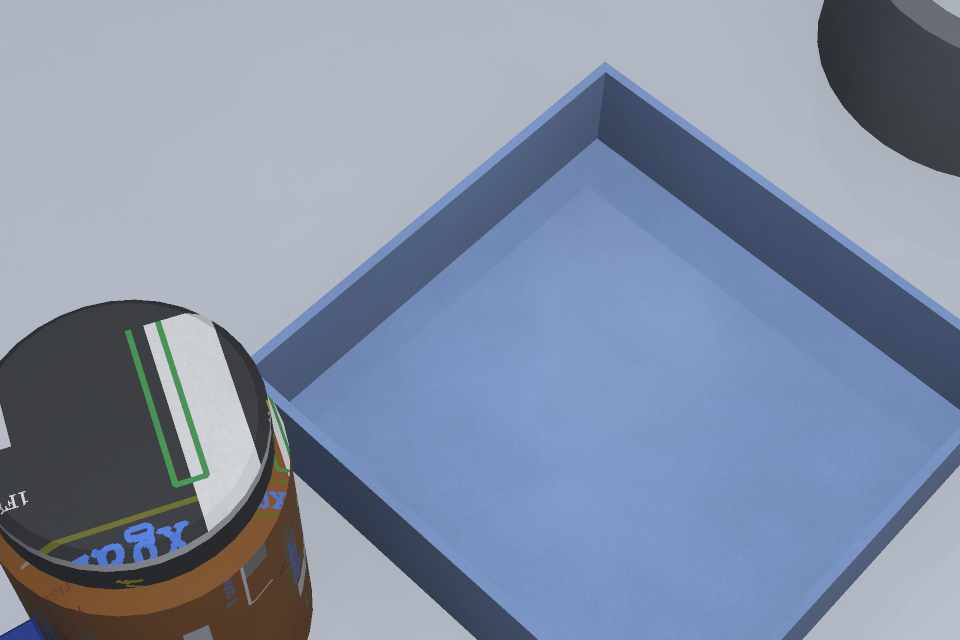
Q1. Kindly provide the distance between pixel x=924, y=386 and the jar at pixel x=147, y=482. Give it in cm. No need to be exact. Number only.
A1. 21

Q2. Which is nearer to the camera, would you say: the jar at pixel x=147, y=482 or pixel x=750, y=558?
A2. jar at pixel x=147, y=482

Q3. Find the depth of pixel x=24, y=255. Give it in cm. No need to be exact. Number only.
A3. 45

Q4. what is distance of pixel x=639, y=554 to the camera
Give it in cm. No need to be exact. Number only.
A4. 41

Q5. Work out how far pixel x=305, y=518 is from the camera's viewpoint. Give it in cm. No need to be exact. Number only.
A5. 41

